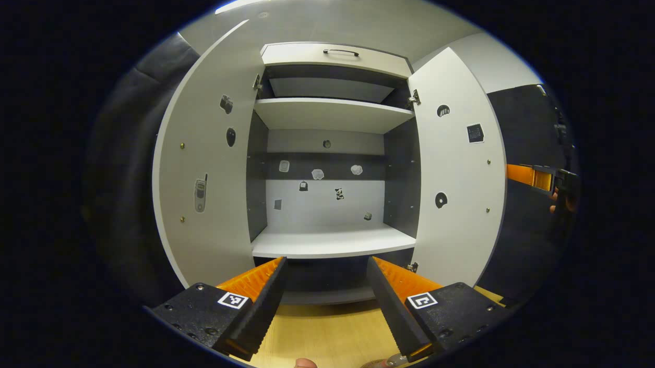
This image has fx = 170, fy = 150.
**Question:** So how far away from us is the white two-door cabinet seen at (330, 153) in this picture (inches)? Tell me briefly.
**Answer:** It's about 24.9 in away.

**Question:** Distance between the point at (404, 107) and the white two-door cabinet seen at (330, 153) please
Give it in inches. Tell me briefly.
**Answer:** About 13.2 in, straight-line.

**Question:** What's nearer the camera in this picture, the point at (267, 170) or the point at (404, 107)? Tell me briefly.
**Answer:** The nearer one is the point at (404, 107).

